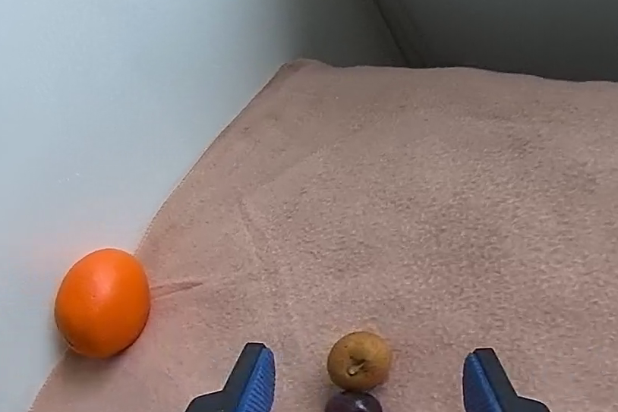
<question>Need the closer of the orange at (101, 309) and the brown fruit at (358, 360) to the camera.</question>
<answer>the brown fruit</answer>
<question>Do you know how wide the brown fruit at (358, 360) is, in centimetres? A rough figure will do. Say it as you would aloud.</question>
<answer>three centimetres</answer>
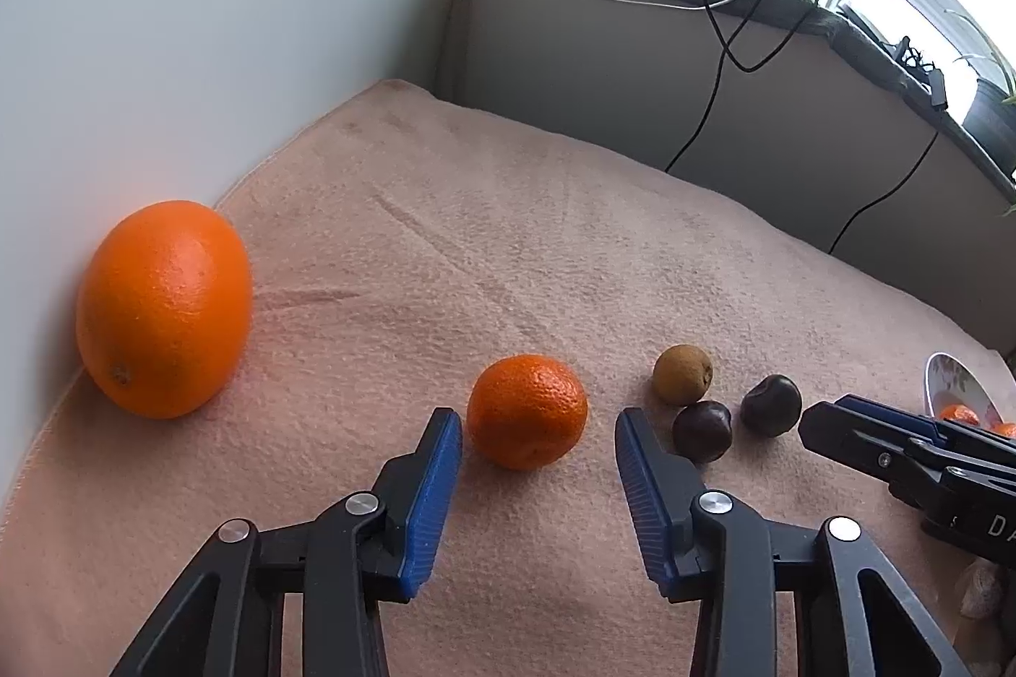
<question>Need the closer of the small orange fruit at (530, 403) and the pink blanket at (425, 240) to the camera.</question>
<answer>the small orange fruit</answer>
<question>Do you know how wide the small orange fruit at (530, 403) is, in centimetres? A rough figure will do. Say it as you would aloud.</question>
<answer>three centimetres</answer>
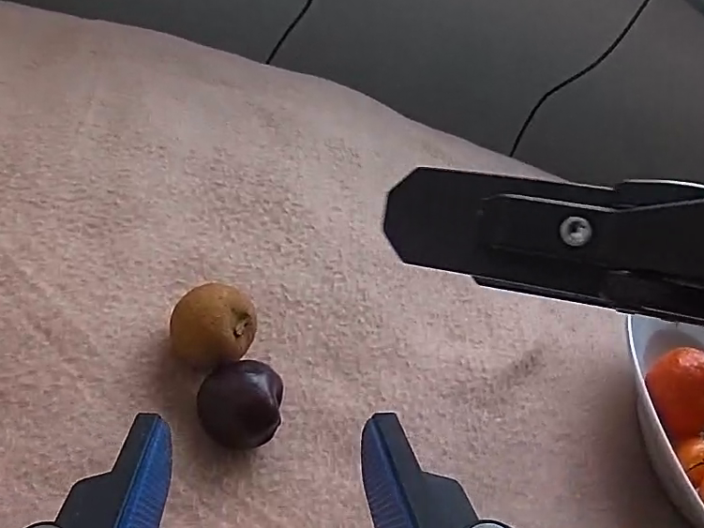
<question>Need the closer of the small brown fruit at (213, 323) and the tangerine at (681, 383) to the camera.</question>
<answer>the small brown fruit</answer>
